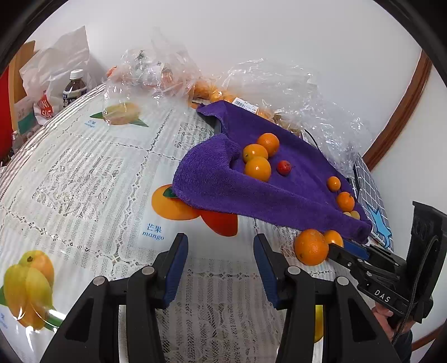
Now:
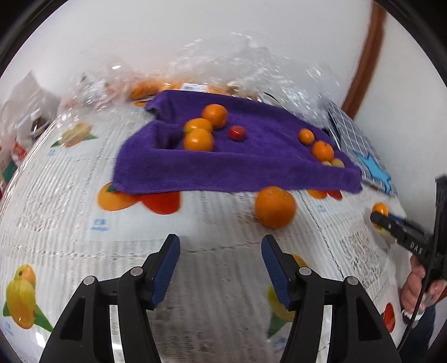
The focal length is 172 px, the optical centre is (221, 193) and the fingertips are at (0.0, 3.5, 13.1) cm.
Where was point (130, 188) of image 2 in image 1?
[193, 200]
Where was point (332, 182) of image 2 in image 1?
[349, 231]
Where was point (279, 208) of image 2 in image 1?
[317, 250]
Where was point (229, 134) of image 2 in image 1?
[277, 166]
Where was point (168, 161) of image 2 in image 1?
[237, 184]
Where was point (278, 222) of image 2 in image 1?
[313, 261]
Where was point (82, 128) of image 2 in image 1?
[132, 109]
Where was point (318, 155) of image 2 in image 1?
[341, 204]
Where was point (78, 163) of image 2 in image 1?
[125, 149]
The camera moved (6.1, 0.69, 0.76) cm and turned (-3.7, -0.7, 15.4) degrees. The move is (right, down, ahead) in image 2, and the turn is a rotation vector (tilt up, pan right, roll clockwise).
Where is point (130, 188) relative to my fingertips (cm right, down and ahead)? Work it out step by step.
Same point in image 1: (193, 200)
Lens distortion: too large to triangulate
Depth: about 14.2 cm
Right of the camera: about -8.2 cm
Down from the camera: about -0.5 cm
From the fingertips = (right, down, depth) - fingertips = (-8.2, -0.5, 14.2) - (0.0, 3.5, 13.1) = (-8.2, -4.0, 1.1) cm
Between the fingers? no
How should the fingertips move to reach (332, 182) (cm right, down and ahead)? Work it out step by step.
Same point in image 1: (349, 231)
Lens distortion: too large to triangulate
Depth: about 22.0 cm
Right of the camera: about 16.7 cm
Down from the camera: about -1.7 cm
From the fingertips = (right, down, depth) - fingertips = (16.7, -1.7, 22.0) - (0.0, 3.5, 13.1) = (16.7, -5.2, 8.9) cm
Between the fingers? no
